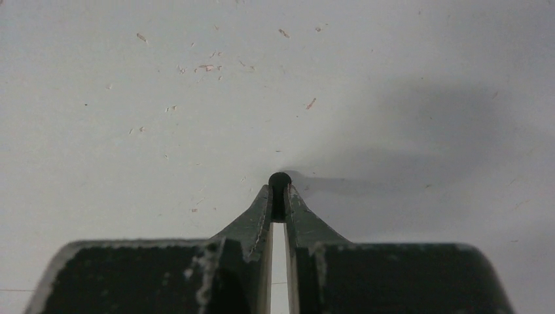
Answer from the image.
Pick the nearer of pixel (261, 32) and pixel (417, 41). pixel (261, 32)
Pick the nearer of pixel (343, 132) and pixel (93, 260). pixel (93, 260)
Work out how far pixel (377, 15) is from the camera's viewpoint. Use cm. 14.1 centimetres
what is distance of pixel (260, 73) to the camera
Use cm. 13.6 centimetres
What is the depth value of pixel (80, 171)? Use cm. 12.9 centimetres
Distance from pixel (260, 73) to pixel (417, 41)? Use cm. 8.9 centimetres
